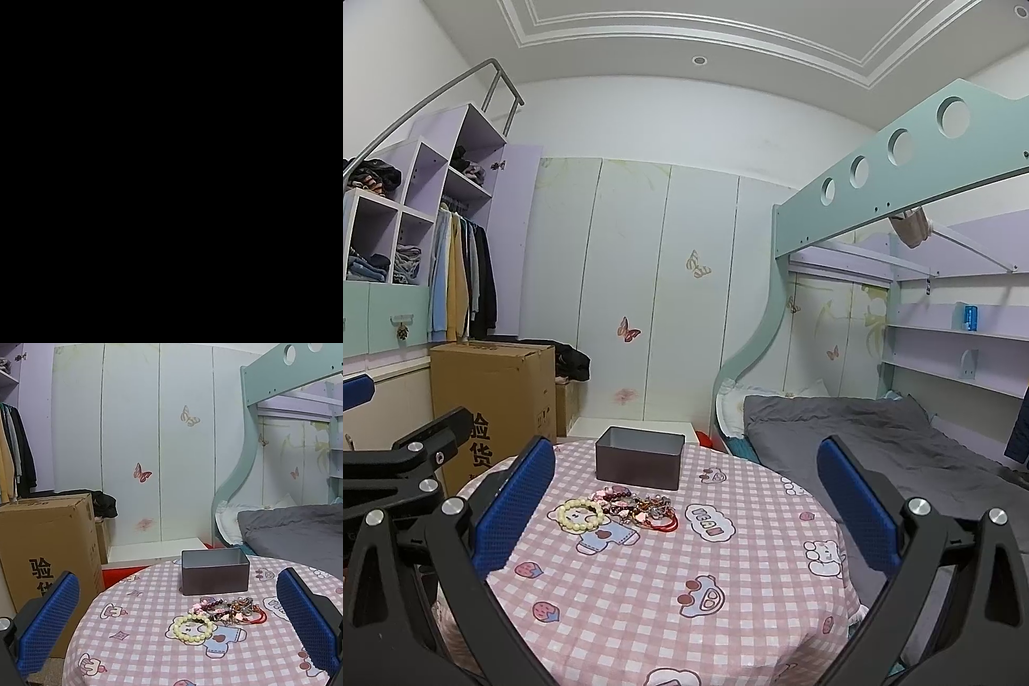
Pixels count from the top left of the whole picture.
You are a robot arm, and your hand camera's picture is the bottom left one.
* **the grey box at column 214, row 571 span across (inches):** 5.6
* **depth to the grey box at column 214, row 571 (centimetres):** 48.4
